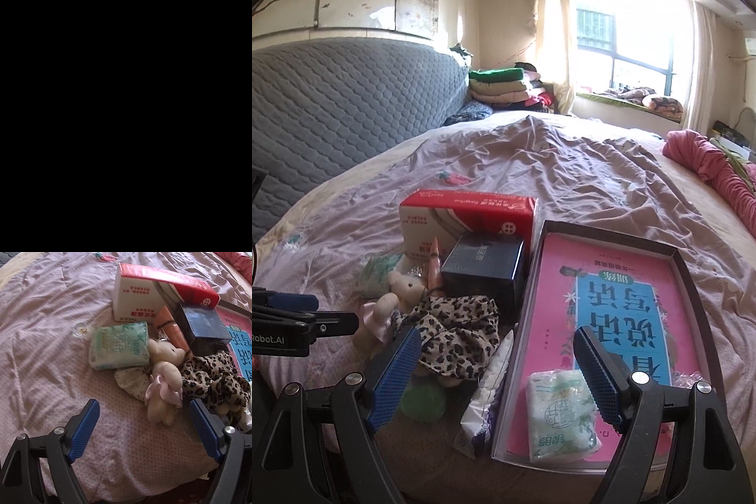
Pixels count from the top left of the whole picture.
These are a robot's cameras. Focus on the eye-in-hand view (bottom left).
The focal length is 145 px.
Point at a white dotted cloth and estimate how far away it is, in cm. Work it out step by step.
Pixel: (131, 384)
Edges: (131, 367), (133, 397)
Apparent size = sqrt((133 - 131)^2 + (397 - 367)^2) = 30 px
Real size ≈ 3.6 cm
Distance = focal length * real size / apparent size = 145 * 3.6 / 30 = 17.4 cm
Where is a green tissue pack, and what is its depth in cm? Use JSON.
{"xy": [119, 346], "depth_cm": 16.9}
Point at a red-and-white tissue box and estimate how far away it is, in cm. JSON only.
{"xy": [147, 292], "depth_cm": 19.3}
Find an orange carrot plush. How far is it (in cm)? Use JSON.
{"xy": [170, 329], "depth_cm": 19.1}
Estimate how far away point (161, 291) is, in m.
0.195
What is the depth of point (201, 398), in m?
0.147
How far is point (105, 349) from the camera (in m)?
0.170
